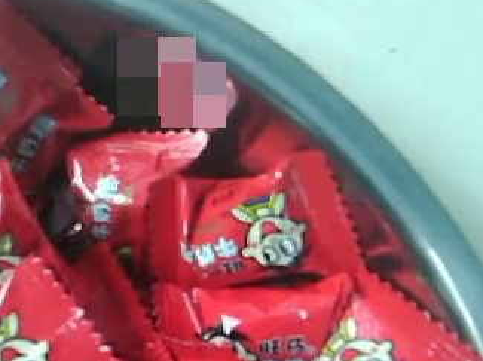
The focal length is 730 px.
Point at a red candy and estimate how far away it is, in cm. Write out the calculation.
Location: (271, 225)
Edges: (150, 244), (344, 208)
Size in pixels = sqrt((344 - 150)^2 + (244 - 208)^2) = 197 px
True size ≈ 3.8 cm
Distance from the camera = focal length * true size / size in pixels = 730 * 3.8 / 197 = 14.1 cm
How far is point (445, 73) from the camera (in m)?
0.157
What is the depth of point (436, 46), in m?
0.157
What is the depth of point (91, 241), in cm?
14.9
